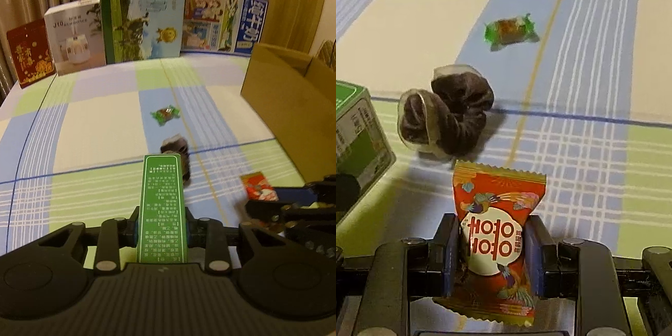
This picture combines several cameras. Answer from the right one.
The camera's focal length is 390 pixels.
- the dark scrunchie at (447,111) grasp width: 6.0 cm.
- the small green-wrapped candy at (511,31) depth value: 32.6 cm.
- the dark scrunchie at (447,111) camera depth: 24.4 cm.
